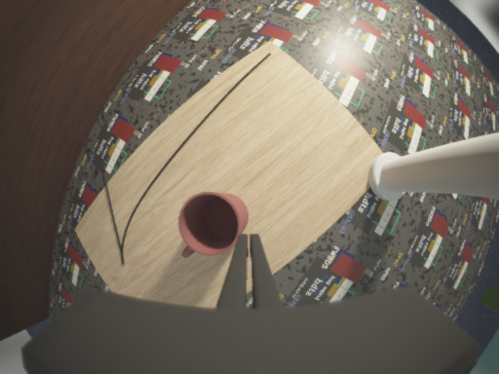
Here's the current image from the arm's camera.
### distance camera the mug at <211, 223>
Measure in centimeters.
About 34.4 centimeters from the camera.

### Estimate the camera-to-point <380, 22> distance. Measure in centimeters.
33.9 centimeters from the camera.

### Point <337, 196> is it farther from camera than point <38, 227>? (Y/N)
N

